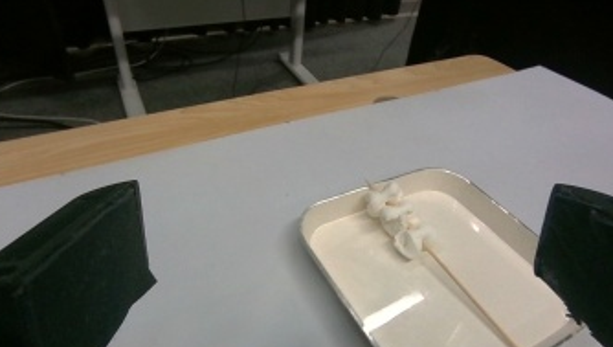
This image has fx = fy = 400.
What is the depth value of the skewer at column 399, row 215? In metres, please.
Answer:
Close to 0.276m.
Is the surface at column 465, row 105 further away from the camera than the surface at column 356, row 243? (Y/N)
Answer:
Y
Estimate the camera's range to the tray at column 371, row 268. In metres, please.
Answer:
Approximately 0.263m.
